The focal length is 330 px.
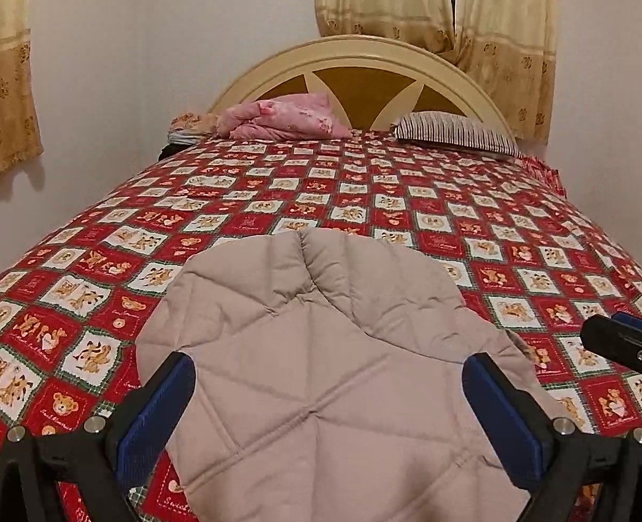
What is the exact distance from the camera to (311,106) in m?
1.470

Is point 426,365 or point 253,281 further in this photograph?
point 253,281

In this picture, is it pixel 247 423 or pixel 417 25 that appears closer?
pixel 247 423

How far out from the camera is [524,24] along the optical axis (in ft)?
4.031

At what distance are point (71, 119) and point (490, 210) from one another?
6.229 ft

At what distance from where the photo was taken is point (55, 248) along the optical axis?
516 millimetres

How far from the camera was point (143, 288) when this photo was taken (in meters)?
0.440

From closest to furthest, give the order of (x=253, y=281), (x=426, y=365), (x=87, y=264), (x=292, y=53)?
1. (x=426, y=365)
2. (x=253, y=281)
3. (x=87, y=264)
4. (x=292, y=53)

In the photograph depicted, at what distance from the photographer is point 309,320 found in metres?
0.226

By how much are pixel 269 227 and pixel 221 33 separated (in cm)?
168.0

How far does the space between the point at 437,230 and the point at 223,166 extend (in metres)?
0.701

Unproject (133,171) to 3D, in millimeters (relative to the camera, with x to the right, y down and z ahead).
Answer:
(-1254, -594, 1867)

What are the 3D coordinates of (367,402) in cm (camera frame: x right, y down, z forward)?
(2.7, 8.3, 17.8)

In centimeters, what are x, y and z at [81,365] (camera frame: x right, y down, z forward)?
(-28.5, 12.4, 29.7)

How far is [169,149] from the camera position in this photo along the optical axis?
1.620 metres

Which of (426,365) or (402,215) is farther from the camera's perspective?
(402,215)

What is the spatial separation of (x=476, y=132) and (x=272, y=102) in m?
0.960

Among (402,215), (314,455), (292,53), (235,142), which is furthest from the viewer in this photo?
(292,53)

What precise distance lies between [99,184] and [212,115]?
2.580 feet

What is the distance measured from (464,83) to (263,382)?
188.7cm

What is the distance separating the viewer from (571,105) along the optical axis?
56.18 inches

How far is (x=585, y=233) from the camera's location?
704 millimetres

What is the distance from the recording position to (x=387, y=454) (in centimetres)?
15.0
